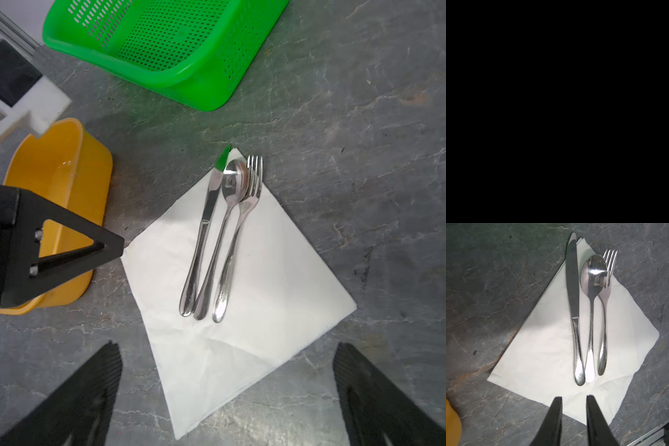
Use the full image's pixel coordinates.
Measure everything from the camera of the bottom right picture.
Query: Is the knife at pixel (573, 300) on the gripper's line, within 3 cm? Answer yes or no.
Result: no
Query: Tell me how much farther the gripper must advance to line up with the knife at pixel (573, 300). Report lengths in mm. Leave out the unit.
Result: 101
